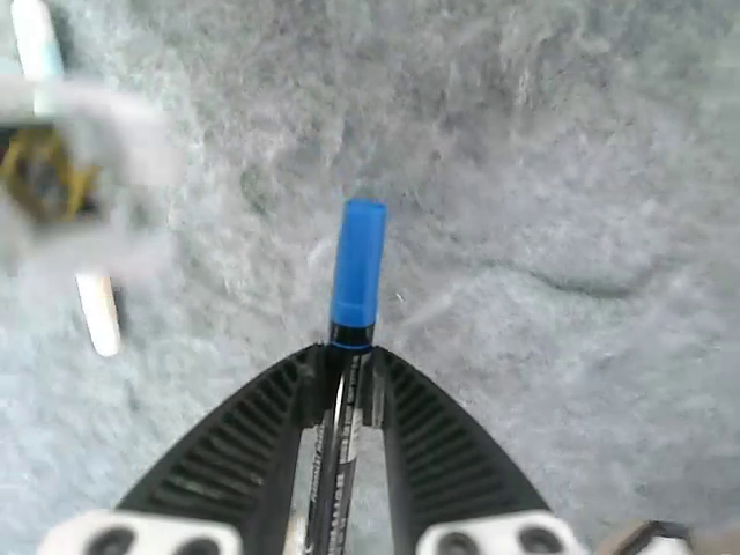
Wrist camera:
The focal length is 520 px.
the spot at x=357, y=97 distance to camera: 190 millimetres.
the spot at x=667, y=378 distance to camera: 219 millimetres.
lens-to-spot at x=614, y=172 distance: 192 millimetres.
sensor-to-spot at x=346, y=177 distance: 201 millimetres.
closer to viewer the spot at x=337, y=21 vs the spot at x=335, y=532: The spot at x=335, y=532.
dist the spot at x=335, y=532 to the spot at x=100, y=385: 167 millimetres.
